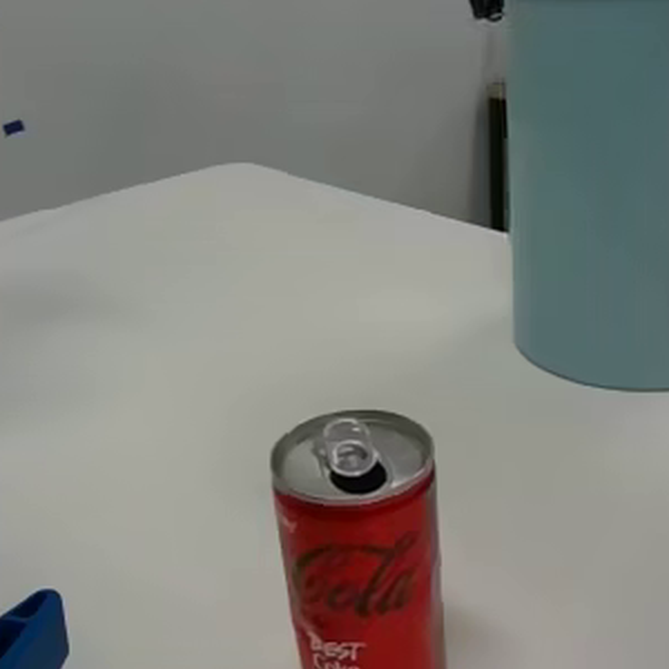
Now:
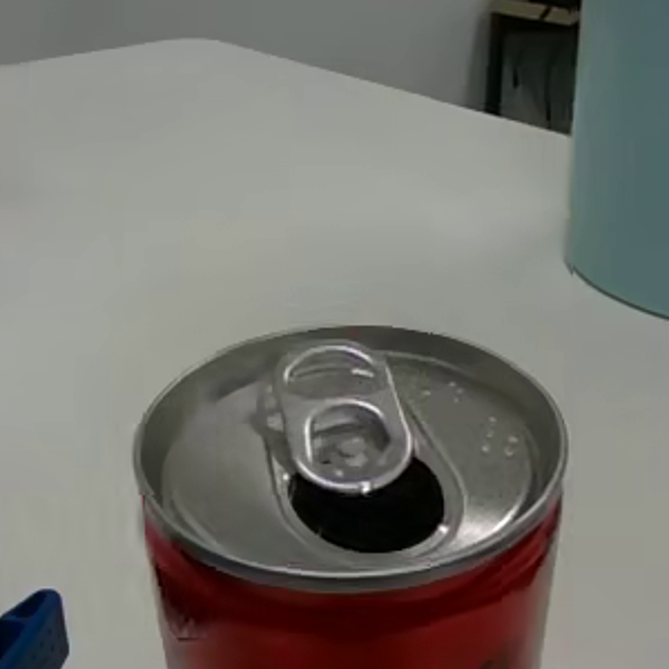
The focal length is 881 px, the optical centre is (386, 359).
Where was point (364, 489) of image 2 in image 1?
[357, 474]
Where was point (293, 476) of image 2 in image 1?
[330, 471]
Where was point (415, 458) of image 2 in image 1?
[377, 461]
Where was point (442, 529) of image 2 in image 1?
[386, 484]
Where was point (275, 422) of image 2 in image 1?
[322, 452]
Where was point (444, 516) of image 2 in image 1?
[386, 480]
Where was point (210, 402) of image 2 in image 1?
[297, 444]
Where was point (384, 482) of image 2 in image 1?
[365, 471]
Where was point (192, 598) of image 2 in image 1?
[295, 514]
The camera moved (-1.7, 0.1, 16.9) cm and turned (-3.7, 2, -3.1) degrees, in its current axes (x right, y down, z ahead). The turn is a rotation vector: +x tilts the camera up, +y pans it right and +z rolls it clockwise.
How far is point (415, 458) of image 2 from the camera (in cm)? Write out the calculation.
Match in image 1: (377, 461)
Lens distortion: small
Corrected for the turn = (377, 461) rotated by (3.7, -2, 3.1) degrees = (342, 402)
Shift in x = 342 - 415 = -73 px
Pixels from centre = 342 - 386 = -44 px
Depth = (focal length × move right - pixels from centre × move ahead) / shift = (881 × (-1.7) - (-44) × 16.9) / (-73) = (-1497.7 - (-743.6)) / (-73) = -754.1 / (-73) = 10.3 cm
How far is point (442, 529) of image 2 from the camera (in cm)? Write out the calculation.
Match in image 1: (386, 484)
Lens distortion: small
Corrected for the turn = (386, 484) rotated by (3.7, -2, 3.1) degrees = (350, 425)
Shift in y = 425 - 529 = -104 px
Pixels from centre = 425 - 359 = 66 px
Depth = (focal length × move down - pixels from centre × move ahead) / shift = (881 × 0.1 - 66 × 16.9) / (-104) = (88.1 - 1115.4) / (-104) = -1027.3 / (-104) = 9.9 cm
